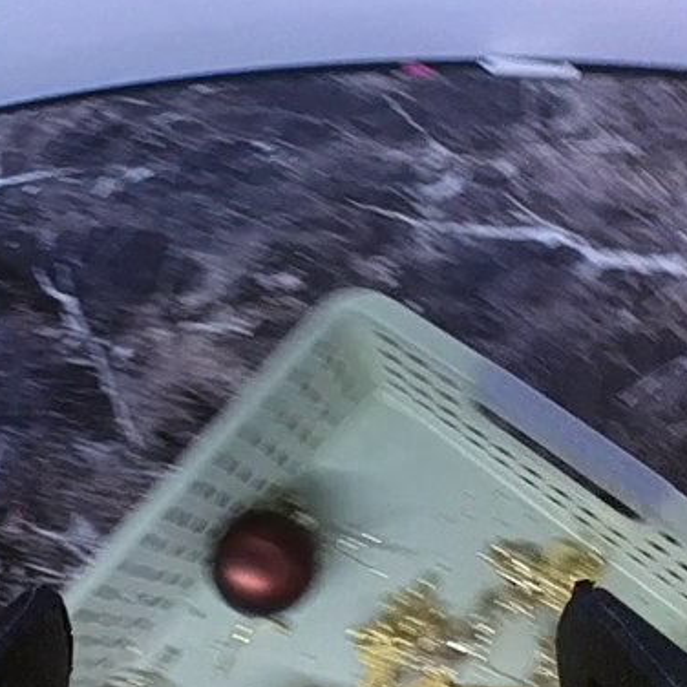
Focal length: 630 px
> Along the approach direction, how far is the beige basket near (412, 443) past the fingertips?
17.7 centimetres
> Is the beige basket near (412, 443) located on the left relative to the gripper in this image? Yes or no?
No
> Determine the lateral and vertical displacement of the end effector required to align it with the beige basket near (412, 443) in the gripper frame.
4.7 centimetres to the right, 9.4 centimetres down
